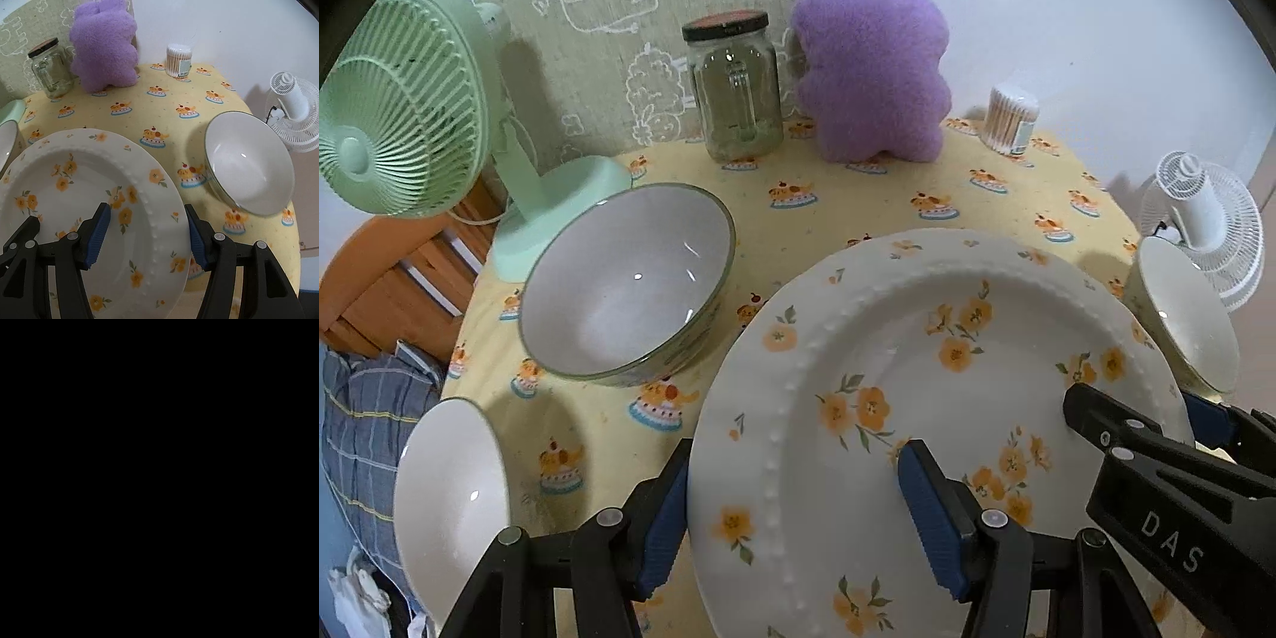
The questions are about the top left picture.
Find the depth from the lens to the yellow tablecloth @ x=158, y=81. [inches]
about 11.7 inches
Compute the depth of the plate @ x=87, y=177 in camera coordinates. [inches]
about 5.1 inches
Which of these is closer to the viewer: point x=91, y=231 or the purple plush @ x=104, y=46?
point x=91, y=231
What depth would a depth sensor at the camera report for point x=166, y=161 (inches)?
about 8.1 inches
